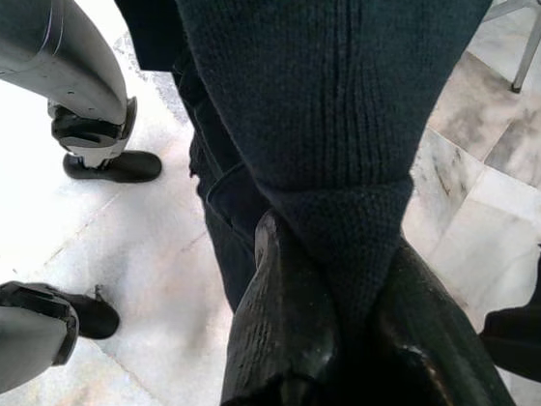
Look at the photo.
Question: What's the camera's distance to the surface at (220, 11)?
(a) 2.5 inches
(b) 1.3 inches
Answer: (a) 2.5 inches

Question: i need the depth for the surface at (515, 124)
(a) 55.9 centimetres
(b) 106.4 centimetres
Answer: (b) 106.4 centimetres

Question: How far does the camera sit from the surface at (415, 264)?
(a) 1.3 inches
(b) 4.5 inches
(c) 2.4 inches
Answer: (c) 2.4 inches

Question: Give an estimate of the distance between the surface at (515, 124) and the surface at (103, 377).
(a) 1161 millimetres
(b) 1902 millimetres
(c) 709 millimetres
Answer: (a) 1161 millimetres

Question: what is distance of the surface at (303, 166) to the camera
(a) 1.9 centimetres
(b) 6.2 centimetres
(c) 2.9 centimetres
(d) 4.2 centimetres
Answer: (b) 6.2 centimetres

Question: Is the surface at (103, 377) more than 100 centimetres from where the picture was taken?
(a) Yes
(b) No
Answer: (b) No

